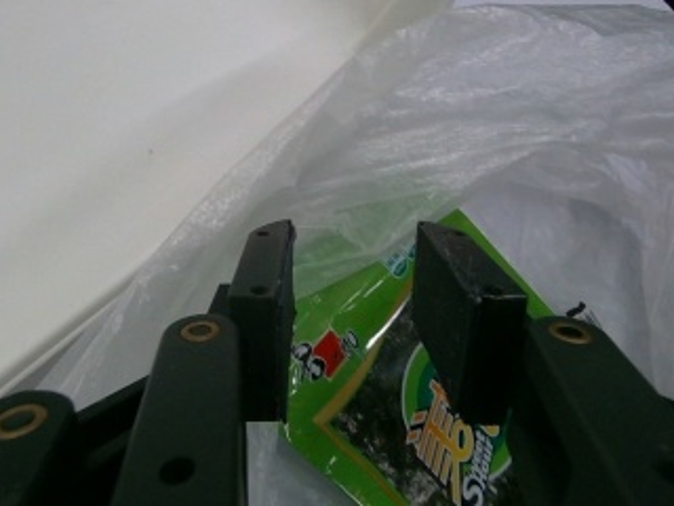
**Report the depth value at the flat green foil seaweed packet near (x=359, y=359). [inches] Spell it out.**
six inches

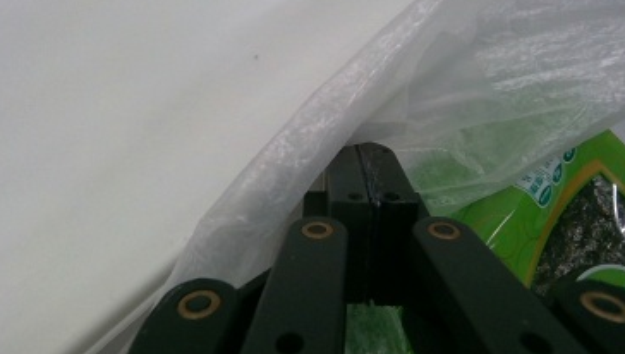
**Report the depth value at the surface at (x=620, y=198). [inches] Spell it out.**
five inches

